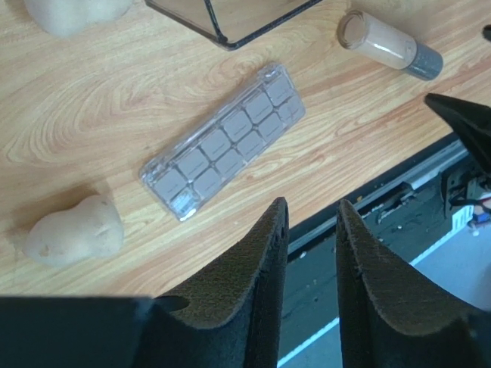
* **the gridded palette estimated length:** 0.128 m.
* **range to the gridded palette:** 0.346 m.
